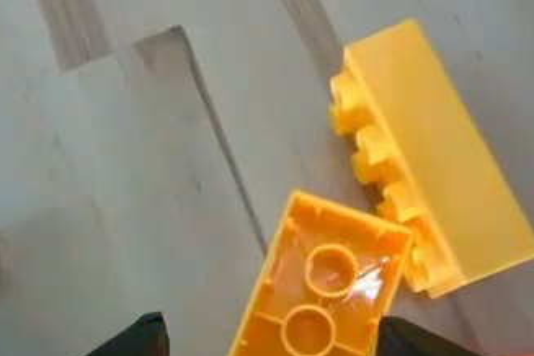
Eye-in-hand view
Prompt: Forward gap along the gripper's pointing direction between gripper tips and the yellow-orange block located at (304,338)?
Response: about 1.7 cm

